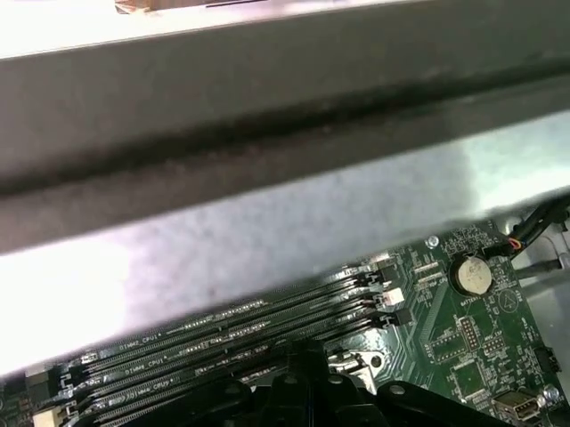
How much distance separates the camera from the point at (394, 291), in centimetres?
I'd estimate 16.6 centimetres.
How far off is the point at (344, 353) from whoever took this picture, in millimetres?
Maybe 169 millimetres.
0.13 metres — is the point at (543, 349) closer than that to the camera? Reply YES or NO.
NO
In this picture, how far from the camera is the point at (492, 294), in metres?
It's roughly 0.194 metres from the lens.
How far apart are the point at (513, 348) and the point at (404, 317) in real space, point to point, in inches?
It's about 3.0 inches.
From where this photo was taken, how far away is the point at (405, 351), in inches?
About 7.0 inches.
